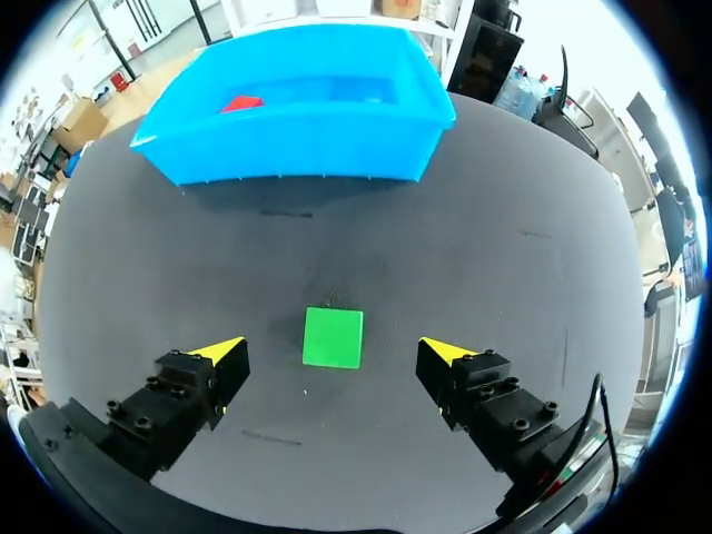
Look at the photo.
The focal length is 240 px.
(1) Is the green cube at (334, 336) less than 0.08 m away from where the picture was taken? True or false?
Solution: false
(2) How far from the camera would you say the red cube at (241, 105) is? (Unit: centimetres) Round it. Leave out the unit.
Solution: 16
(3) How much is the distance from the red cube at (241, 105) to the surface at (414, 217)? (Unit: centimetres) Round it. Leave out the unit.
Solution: 17
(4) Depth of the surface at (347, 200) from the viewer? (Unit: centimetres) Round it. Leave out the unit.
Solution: 16
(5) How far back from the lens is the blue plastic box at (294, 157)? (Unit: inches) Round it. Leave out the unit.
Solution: 6
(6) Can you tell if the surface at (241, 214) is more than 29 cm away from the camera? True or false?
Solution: false
